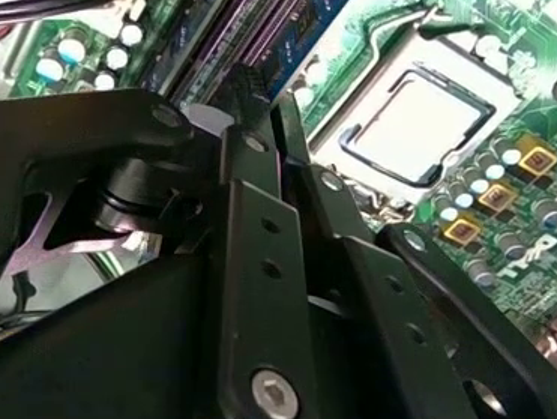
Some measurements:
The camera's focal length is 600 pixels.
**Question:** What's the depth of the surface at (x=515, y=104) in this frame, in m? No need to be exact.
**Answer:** The camera is 0.19 m from the surface at (x=515, y=104).

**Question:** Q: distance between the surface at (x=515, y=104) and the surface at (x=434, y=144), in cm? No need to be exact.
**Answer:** Approximately 3 cm.

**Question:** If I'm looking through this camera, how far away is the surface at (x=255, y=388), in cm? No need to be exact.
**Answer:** I'd say 7 cm.

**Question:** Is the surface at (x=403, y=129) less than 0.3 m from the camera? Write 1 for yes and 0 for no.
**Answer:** 1

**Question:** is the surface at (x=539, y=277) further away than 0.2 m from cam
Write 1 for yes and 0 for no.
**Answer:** 1

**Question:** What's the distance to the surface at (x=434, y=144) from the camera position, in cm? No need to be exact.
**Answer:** That's 20 cm.

